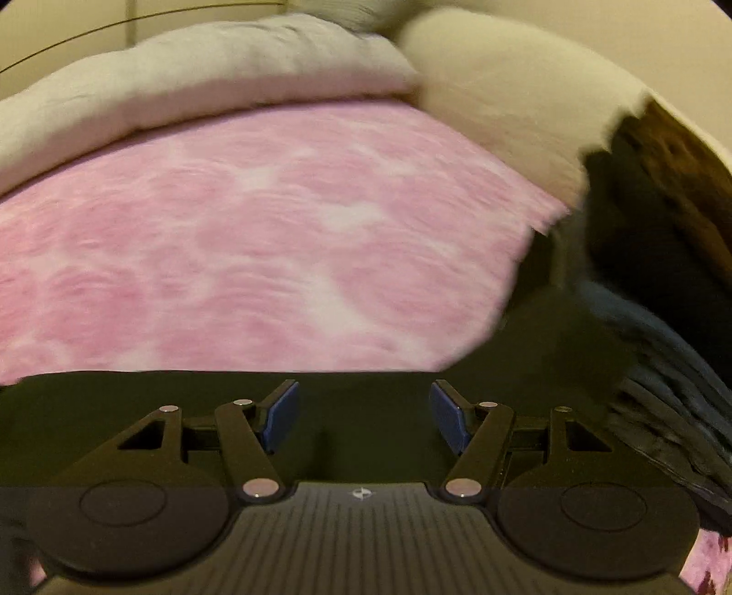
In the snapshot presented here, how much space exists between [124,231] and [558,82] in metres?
0.633

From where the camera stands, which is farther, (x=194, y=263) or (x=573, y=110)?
(x=573, y=110)

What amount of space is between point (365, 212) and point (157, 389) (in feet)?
0.802

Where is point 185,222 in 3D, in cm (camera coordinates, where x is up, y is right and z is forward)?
(8.4, -17.0, 28.9)

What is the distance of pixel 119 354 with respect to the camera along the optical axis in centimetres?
19.3

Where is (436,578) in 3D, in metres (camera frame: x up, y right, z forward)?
(-0.038, 0.010, 0.037)

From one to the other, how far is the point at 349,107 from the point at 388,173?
0.881 ft

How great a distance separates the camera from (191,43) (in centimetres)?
41.6

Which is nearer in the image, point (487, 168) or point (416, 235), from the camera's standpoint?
point (416, 235)

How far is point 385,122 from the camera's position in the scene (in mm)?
508

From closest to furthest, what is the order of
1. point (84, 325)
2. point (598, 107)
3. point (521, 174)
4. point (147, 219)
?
point (84, 325)
point (147, 219)
point (598, 107)
point (521, 174)

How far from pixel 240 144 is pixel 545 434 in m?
0.468

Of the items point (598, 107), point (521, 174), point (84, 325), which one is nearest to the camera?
point (84, 325)

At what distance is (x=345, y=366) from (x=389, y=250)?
0.122 m

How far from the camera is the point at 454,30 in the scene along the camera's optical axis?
0.508m

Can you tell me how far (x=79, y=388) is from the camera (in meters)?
0.147

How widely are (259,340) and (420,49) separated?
717mm

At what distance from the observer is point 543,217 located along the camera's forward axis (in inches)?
14.76

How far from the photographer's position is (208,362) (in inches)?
7.91

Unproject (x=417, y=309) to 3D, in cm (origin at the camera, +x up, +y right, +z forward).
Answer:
(0.0, 4.0, 25.0)

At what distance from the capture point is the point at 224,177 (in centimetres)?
34.5

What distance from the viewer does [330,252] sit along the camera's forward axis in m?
0.280
